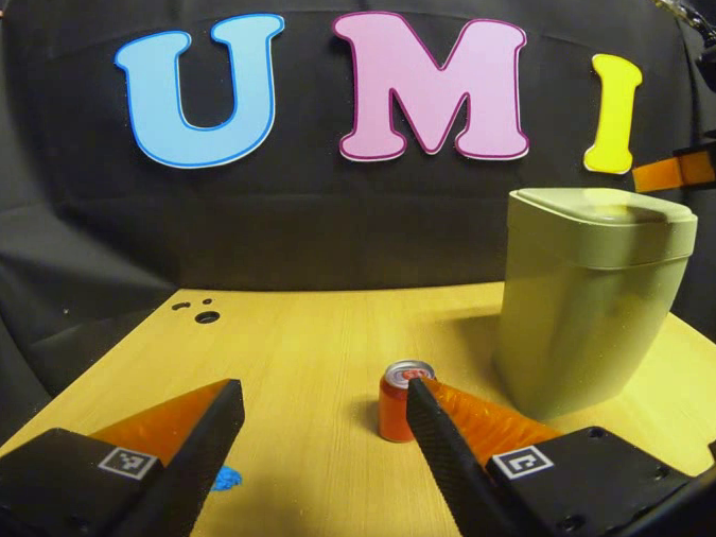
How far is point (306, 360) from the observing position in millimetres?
524

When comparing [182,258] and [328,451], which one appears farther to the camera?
[182,258]

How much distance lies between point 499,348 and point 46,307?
3.159ft

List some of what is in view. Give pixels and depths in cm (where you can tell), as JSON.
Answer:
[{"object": "small blue crumpled paper", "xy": [226, 479], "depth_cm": 28.9}, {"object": "orange pop can", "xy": [400, 401]}, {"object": "pale green bin", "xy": [587, 309], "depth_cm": 27.1}]

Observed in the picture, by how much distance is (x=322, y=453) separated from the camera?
1.137 ft

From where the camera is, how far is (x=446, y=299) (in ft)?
2.333

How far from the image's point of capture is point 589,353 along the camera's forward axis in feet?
0.953

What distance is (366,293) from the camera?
745mm

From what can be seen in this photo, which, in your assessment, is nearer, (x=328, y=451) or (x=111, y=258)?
(x=328, y=451)

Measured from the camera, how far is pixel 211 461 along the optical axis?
100mm

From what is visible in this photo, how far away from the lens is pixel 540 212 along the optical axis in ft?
1.041

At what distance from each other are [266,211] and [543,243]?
18.75 inches

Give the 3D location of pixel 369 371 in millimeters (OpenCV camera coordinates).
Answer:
(21, 180, 499)

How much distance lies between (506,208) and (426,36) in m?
0.394

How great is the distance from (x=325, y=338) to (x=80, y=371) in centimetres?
66.4

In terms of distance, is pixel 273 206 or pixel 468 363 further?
pixel 273 206

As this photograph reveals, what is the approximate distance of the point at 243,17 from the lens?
1.332 ft

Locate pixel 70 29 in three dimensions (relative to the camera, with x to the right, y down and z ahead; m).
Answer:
(-0.598, -0.562, 0.334)
